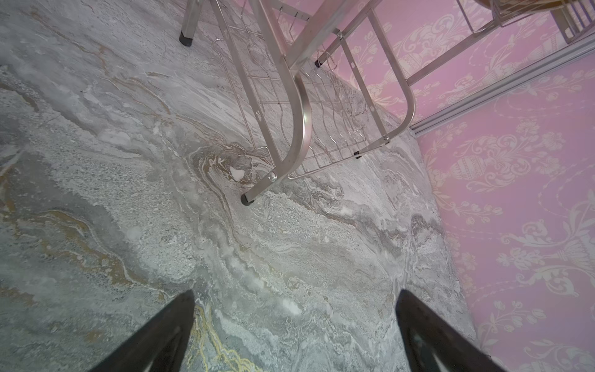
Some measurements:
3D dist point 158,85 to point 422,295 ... 25 in
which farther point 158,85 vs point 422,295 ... point 422,295
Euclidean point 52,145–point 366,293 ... 17 in
